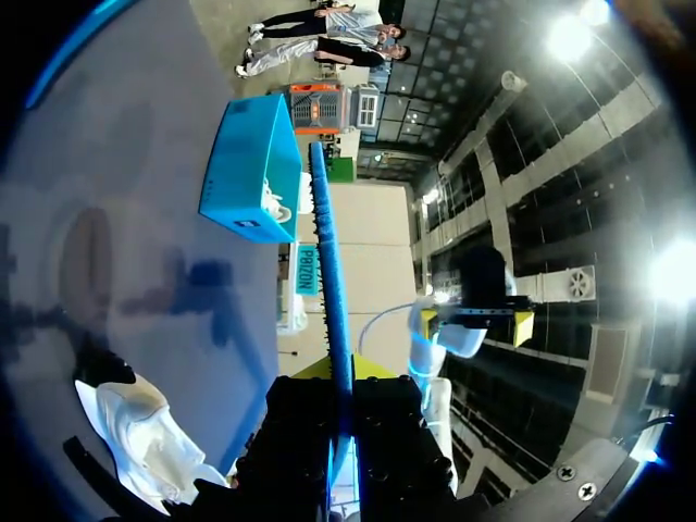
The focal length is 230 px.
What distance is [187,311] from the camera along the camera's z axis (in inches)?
13.85

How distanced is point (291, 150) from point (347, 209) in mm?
2070

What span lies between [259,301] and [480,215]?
20.559 ft

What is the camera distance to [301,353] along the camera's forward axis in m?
2.068

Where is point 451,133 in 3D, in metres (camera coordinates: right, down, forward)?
(3.753, -4.730, 6.562)

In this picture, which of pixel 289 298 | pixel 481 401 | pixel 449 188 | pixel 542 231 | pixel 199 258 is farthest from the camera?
pixel 449 188

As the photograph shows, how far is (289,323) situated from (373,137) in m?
7.680

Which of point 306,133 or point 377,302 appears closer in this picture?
point 377,302

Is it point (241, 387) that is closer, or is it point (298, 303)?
point (241, 387)

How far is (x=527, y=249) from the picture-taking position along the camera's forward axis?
4.084 meters

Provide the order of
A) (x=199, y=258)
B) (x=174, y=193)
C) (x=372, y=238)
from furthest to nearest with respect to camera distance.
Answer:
(x=372, y=238) → (x=199, y=258) → (x=174, y=193)

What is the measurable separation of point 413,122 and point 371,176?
2654 mm

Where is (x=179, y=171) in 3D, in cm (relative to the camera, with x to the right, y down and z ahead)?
(-28.9, -16.5, 29.8)

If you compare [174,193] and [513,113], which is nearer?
[174,193]

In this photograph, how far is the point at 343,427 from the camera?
76mm

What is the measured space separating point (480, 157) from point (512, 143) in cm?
119.9

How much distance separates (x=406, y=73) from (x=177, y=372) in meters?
7.193

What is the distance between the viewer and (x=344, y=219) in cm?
266.3

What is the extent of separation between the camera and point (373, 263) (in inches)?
99.06

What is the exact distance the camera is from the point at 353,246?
257.1 centimetres

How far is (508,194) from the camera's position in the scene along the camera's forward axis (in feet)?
14.376

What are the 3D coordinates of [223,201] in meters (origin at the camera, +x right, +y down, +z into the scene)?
(-0.235, -0.124, 0.385)

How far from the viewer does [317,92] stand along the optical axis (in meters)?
2.266
